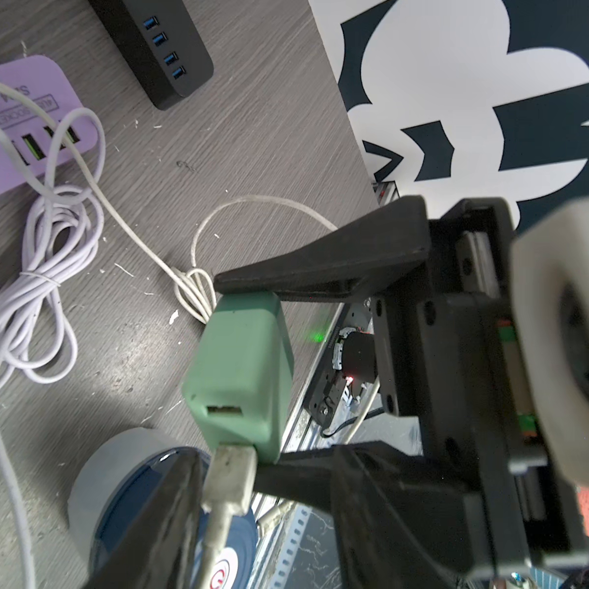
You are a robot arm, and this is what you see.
Seen from the camera, would moving leftward make the gripper's sideways miss of the black power strip at 151,29 worse?
no
Scanning the gripper right-to-left across the camera view, does it line up with the black power strip at 151,29 after or before crossing where it is now?
after
